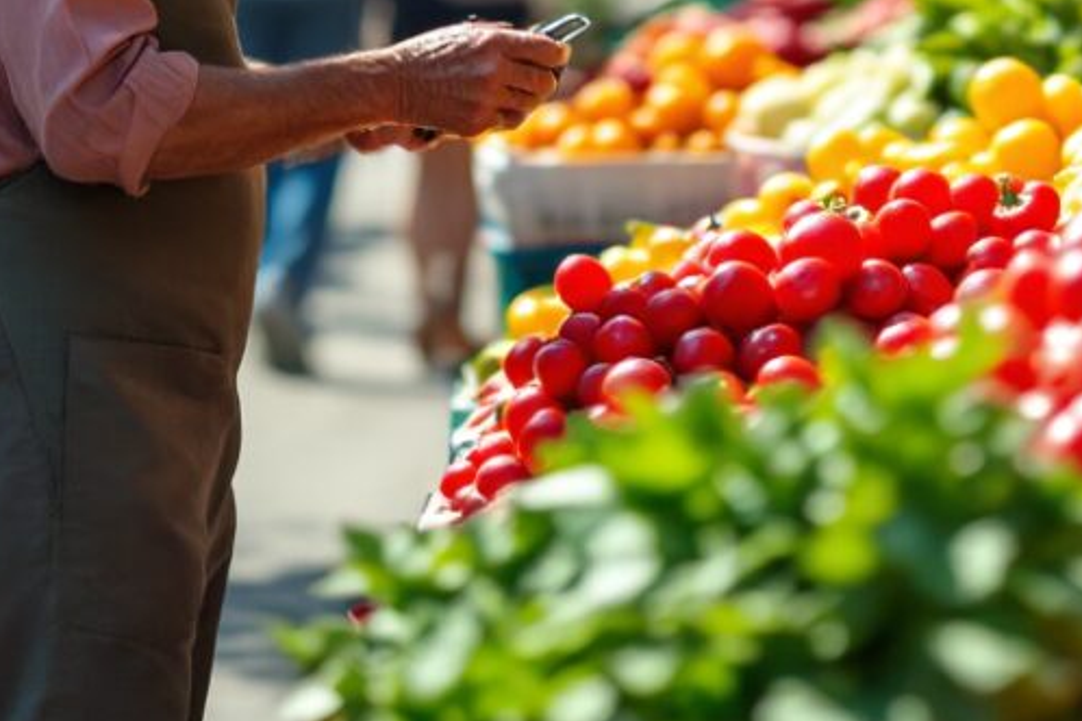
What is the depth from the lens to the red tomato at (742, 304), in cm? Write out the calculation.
Edges: (735, 260), (735, 339)
Actual span parallel to the image plane ≈ 9.7 cm
Span in pixels = 339 − 260 = 79 px
Focal length ≈ 2920 px
Distance from the camera = focal length × actual span ÷ span in pixels = 2920 × 9.7 ÷ 79 = 358.5 cm
